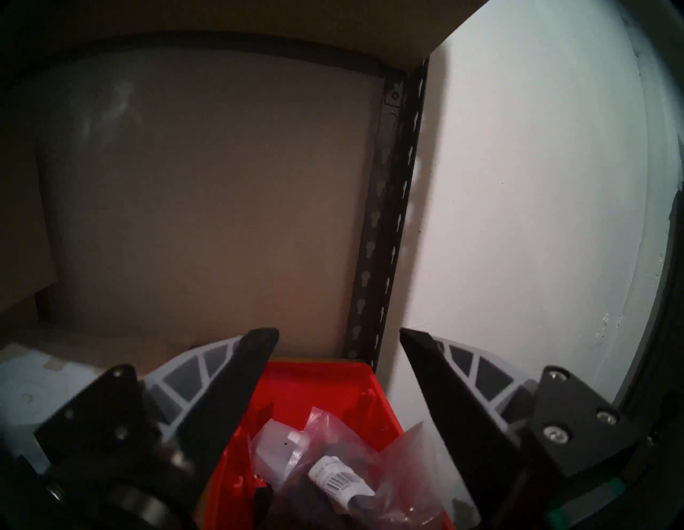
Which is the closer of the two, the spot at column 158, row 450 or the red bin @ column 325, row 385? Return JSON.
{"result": "spot at column 158, row 450"}
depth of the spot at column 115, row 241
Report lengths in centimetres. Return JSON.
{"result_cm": 28.1}
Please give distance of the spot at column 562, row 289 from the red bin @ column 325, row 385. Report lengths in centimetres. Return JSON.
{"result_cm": 47.0}
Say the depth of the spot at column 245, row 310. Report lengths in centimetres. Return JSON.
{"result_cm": 32.9}
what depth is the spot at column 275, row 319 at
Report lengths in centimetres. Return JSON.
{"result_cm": 33.8}
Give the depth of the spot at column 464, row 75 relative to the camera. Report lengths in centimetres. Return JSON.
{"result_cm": 30.4}
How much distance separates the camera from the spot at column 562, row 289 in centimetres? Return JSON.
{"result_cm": 42.0}
